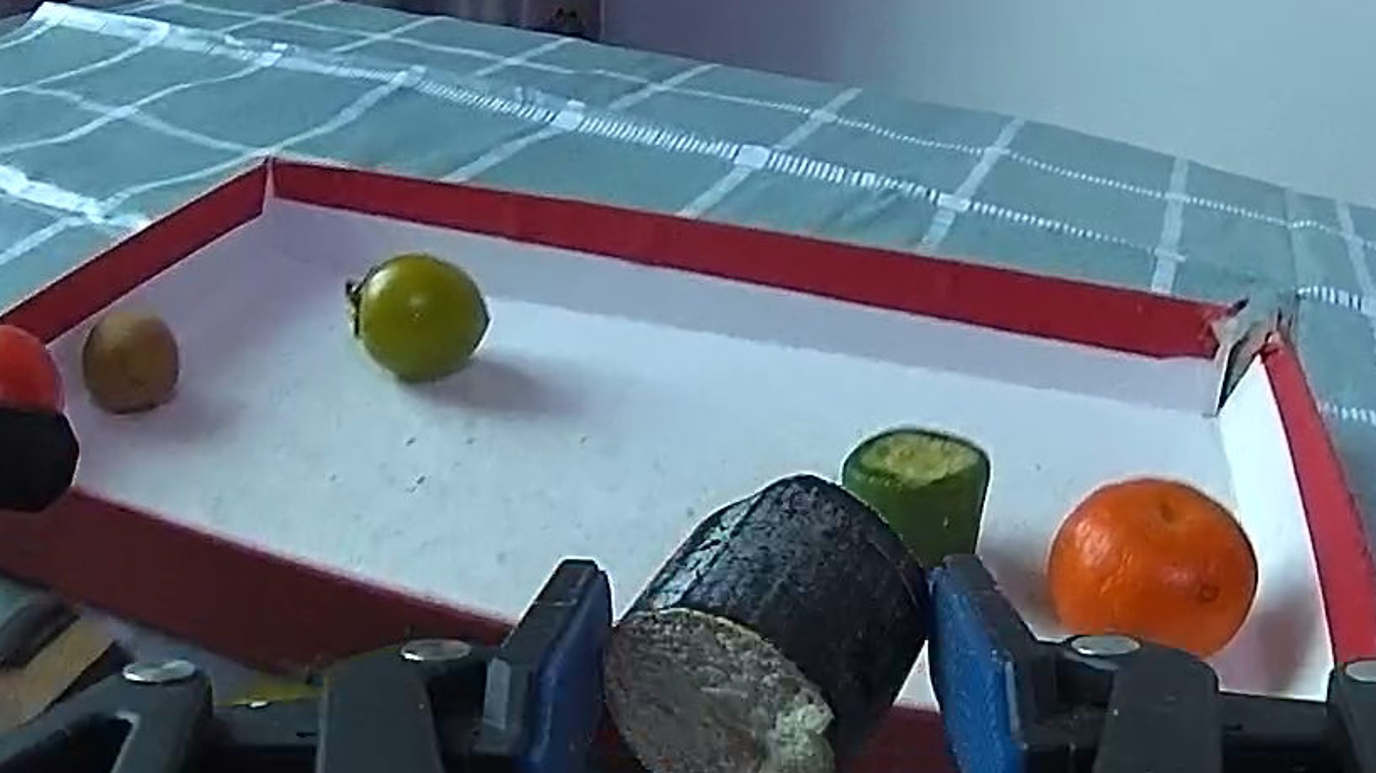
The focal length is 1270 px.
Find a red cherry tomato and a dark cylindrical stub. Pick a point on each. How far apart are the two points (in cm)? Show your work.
Red cherry tomato: at (0, 362), depth: about 19.6 cm
Dark cylindrical stub: at (777, 637), depth: about 12.4 cm
Offset across the image: about 14.0 cm
Depth offset = 19.6 - 12.4 = 7.2 cm
Total distance = sqrt(offset across the image^2 + depth offset^2) = sqrt(14.0^2 + 7.2^2) = 15.7 cm
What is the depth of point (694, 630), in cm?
12.6
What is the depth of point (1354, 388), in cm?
40.3
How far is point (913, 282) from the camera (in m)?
0.37
